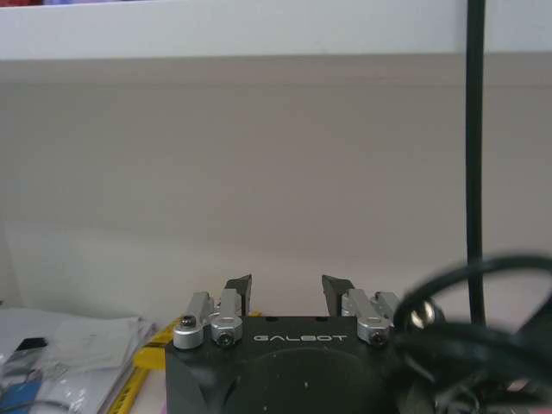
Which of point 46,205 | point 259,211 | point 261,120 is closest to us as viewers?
point 261,120

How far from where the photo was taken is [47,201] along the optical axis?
1.680 feet

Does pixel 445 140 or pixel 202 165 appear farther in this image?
pixel 202 165

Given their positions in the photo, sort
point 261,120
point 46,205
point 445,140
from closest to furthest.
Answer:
point 445,140, point 261,120, point 46,205

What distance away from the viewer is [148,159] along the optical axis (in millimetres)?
455

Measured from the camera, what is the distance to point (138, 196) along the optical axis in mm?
476

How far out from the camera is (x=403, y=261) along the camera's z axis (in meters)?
0.411

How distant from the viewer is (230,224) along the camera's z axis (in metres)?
0.460

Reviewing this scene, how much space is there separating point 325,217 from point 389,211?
0.077m

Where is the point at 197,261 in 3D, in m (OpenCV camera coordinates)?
(-0.109, 0.076, 0.487)

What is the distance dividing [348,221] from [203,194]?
0.193 m

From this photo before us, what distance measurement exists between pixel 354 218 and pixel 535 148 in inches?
7.85

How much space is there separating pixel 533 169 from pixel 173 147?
1.361ft

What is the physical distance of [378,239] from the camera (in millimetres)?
418

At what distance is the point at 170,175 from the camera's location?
0.456 metres

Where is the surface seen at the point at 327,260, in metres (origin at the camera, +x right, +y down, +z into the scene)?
(0.072, 0.066, 0.443)

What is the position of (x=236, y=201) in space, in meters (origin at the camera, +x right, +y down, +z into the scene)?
(-0.047, -0.011, 0.449)

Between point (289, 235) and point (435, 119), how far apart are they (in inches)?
8.64

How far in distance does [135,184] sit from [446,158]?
396 mm

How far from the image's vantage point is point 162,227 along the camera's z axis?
482 millimetres

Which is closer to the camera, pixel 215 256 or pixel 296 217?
pixel 296 217

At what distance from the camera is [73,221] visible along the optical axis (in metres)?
0.511

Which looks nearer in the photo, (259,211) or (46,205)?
(259,211)
